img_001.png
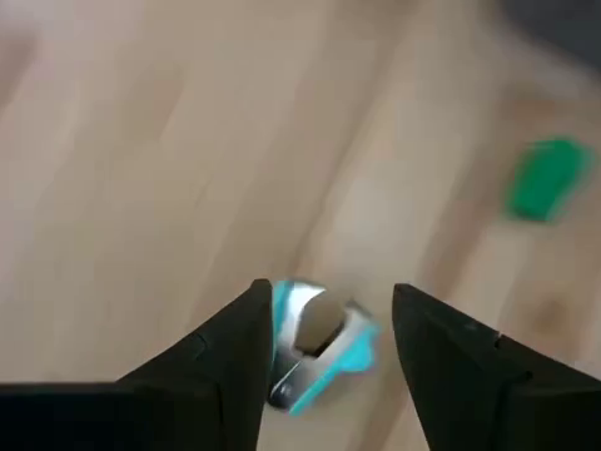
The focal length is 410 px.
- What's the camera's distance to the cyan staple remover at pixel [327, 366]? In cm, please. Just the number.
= 16.9
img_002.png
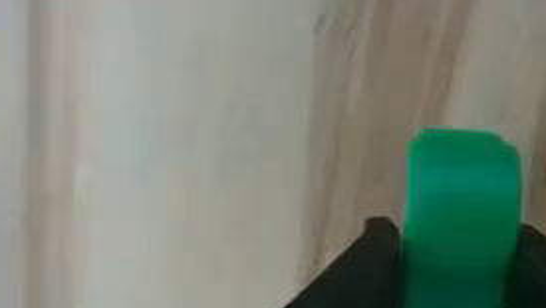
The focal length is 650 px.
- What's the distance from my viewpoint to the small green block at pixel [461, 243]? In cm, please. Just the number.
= 9.4
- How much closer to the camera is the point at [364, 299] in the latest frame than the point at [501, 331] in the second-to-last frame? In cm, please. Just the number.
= 11.5
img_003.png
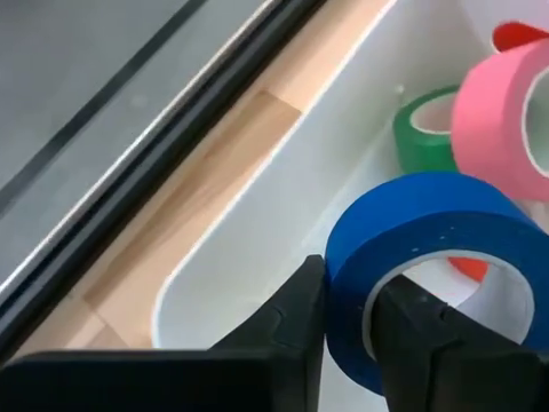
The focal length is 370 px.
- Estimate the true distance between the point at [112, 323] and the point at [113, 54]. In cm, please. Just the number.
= 158.2
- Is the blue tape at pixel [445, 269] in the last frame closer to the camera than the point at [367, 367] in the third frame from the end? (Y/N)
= N
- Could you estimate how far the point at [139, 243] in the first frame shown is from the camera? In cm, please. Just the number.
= 17.8
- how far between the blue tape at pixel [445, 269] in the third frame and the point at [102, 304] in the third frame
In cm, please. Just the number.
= 22.1
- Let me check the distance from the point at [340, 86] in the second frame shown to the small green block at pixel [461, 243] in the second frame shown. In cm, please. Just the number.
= 4.9
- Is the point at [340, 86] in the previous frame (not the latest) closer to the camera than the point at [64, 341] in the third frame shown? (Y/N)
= Y
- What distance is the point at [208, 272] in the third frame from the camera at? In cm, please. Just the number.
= 19.0
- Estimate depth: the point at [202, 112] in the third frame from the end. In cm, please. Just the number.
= 18.7
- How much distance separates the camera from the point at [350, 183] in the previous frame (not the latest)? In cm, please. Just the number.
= 13.3
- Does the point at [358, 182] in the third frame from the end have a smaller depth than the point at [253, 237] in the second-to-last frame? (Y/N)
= N
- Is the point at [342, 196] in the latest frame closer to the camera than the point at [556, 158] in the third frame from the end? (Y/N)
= N
